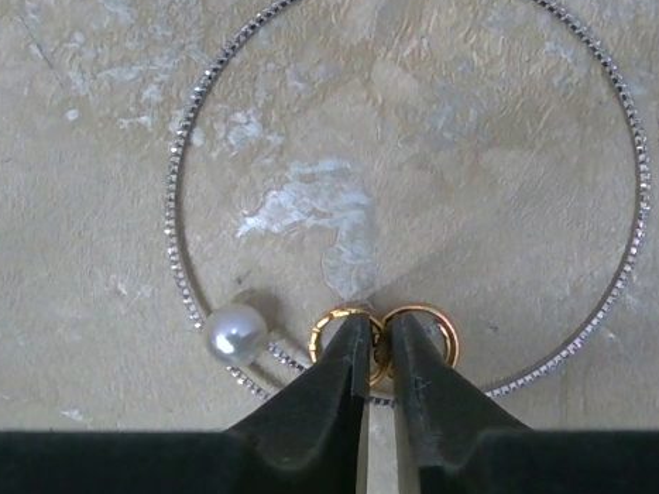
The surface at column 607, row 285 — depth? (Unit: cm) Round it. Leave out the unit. 14
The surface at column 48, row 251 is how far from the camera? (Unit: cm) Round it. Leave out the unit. 16
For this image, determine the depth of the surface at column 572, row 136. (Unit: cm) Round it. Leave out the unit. 14
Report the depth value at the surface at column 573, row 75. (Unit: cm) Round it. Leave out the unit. 14
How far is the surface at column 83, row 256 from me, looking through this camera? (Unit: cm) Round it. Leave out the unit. 16
